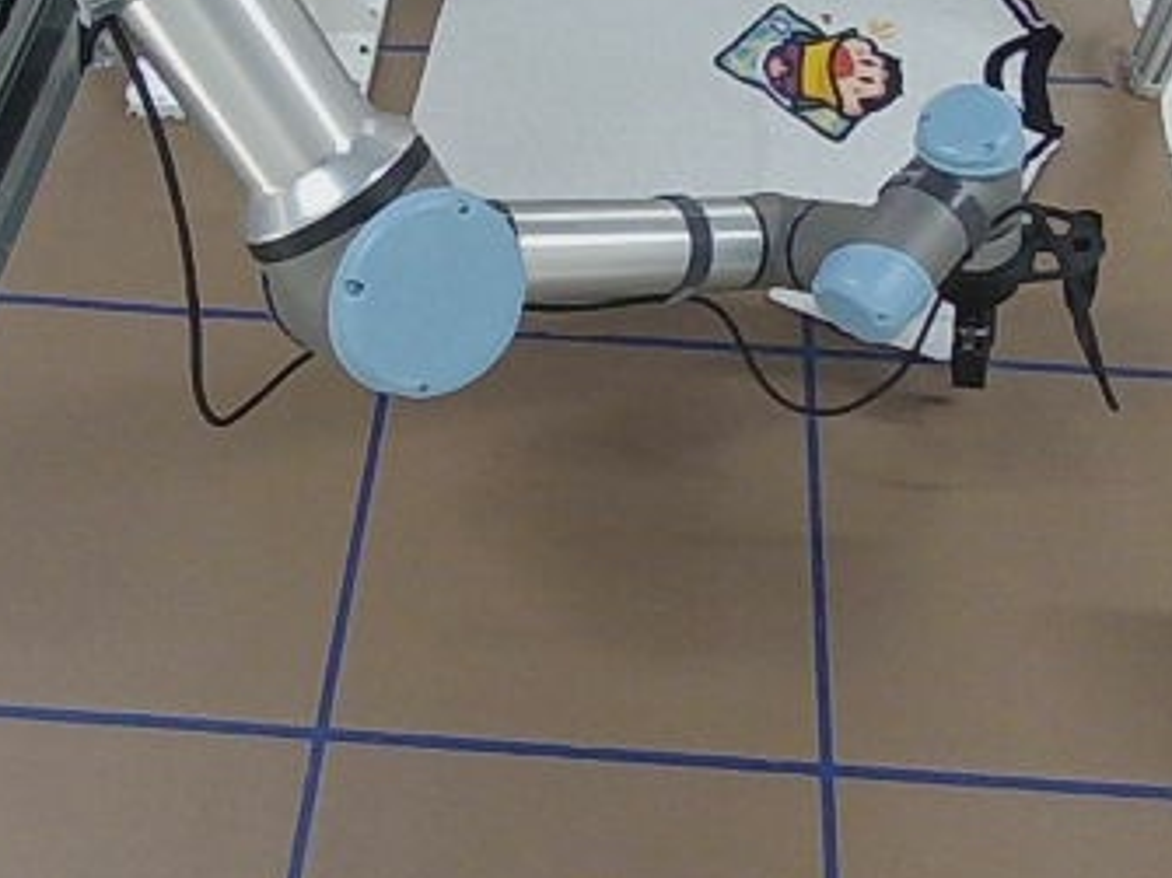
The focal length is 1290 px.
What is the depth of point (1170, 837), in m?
0.978
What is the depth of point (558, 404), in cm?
120.1
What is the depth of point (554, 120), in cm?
140.9
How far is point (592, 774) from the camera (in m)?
1.004
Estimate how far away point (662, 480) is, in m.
1.154
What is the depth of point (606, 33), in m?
1.497
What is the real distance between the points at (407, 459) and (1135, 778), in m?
0.652
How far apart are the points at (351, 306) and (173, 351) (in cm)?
62.7
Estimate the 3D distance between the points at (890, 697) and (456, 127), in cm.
74.5
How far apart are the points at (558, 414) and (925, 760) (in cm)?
43.3
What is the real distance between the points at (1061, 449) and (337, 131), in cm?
78.1
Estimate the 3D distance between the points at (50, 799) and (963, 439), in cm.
82.8
